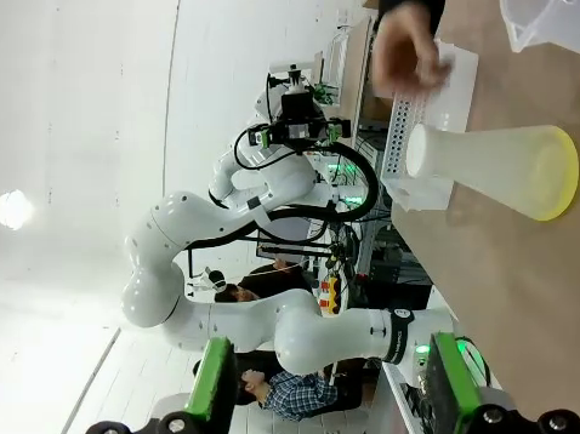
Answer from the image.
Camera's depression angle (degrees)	3°
